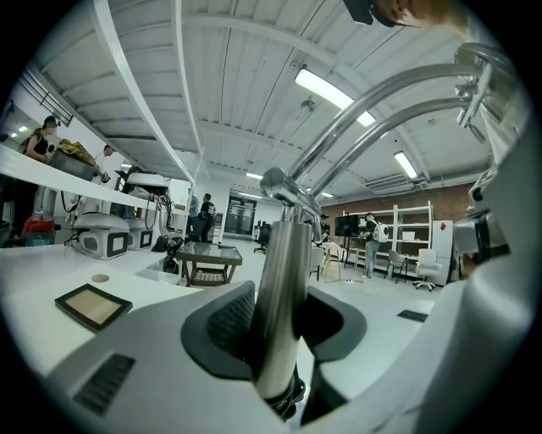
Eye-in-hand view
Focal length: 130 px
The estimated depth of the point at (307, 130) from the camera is 211.9 cm.
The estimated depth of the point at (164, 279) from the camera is 120.9 cm.
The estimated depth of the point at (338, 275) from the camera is 268.1 cm.
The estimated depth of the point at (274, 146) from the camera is 247.2 cm.
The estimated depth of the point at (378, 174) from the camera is 295.1 cm.
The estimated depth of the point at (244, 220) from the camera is 476.7 cm.
